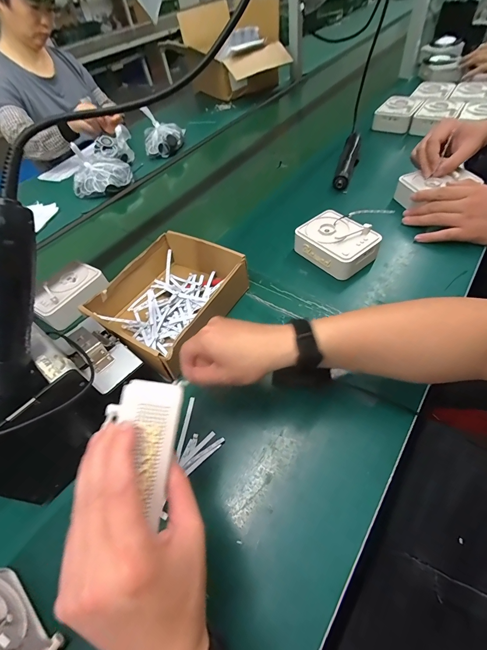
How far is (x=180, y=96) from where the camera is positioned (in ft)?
4.52

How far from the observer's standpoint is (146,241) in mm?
1206

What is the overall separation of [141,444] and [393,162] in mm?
1043

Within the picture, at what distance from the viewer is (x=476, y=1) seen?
1.09 m

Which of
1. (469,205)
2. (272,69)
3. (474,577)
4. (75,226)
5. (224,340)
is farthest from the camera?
(272,69)

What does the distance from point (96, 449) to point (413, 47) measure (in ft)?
4.94

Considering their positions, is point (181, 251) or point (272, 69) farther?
point (272, 69)

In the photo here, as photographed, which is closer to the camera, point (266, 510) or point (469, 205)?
point (266, 510)

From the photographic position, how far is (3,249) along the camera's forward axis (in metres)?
0.24

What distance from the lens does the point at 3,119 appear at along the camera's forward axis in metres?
0.92

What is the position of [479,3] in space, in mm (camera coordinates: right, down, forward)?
(870, -1181, 1089)

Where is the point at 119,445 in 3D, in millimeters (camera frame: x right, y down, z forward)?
(-86, 83, 205)

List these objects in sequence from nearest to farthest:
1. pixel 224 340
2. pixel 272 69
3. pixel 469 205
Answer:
pixel 224 340
pixel 469 205
pixel 272 69

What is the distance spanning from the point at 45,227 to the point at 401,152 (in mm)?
1000

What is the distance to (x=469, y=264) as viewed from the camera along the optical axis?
19.62 inches

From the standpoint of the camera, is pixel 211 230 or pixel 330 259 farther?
pixel 211 230

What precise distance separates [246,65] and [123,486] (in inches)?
54.09

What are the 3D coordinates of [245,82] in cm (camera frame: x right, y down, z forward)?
(0.9, -92.0, 112.3)

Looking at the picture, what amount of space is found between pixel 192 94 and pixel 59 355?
154.8cm

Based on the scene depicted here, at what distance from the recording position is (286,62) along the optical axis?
1.14m

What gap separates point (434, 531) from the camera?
1.278 feet

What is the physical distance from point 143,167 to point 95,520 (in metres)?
0.98

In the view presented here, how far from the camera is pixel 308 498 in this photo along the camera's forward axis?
325mm
